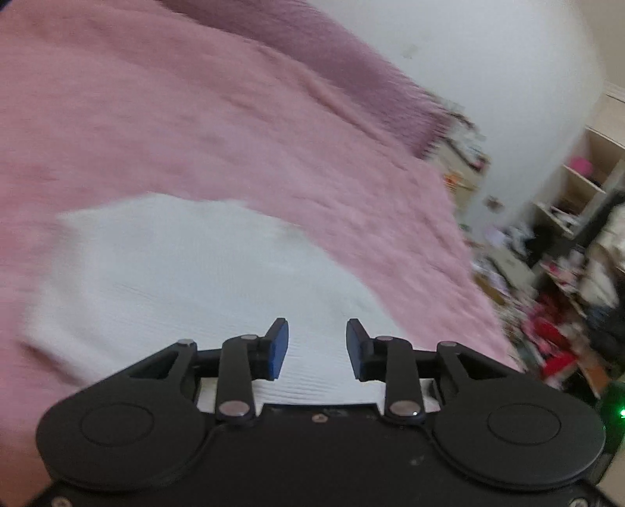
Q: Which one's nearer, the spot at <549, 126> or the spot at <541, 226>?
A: The spot at <549, 126>
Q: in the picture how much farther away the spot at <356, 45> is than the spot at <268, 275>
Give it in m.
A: 0.81 meters
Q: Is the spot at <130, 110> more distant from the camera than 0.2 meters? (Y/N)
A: Y
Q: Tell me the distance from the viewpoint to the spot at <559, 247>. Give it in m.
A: 1.68 meters
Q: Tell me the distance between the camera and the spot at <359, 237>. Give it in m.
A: 0.57 meters
